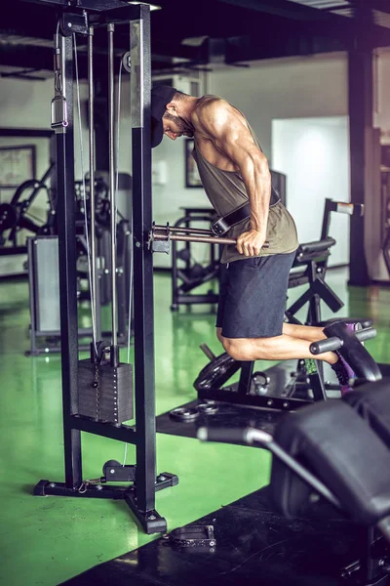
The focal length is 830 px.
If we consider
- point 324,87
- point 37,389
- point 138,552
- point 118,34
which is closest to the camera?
point 138,552

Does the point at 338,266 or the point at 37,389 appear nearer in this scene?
the point at 37,389

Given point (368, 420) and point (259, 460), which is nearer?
point (368, 420)

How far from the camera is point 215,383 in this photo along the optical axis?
4969 millimetres

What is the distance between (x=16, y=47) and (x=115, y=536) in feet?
24.4

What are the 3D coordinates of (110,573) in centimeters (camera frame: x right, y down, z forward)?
(-29, 96, 286)

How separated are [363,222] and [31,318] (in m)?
5.14

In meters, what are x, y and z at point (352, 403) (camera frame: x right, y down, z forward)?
(0.38, 0.27, 2.01)

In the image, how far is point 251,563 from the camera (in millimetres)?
2916

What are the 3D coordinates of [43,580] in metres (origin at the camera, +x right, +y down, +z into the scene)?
(-0.51, 0.97, 2.82)

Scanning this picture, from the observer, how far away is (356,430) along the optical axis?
76.0 inches

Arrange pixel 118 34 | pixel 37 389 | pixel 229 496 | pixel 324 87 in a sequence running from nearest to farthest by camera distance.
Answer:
pixel 229 496 → pixel 37 389 → pixel 118 34 → pixel 324 87

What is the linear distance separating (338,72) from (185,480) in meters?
7.86

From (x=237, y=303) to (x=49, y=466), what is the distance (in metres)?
1.26

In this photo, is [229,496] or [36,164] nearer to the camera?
[229,496]

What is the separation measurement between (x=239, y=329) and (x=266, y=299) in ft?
0.59

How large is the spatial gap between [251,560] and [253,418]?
181 cm

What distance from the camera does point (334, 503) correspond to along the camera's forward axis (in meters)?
1.88

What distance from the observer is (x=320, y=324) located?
4348 mm

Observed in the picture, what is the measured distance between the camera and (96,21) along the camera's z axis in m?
3.38

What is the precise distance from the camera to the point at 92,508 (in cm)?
347

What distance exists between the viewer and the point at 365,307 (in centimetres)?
881

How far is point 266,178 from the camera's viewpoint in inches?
130
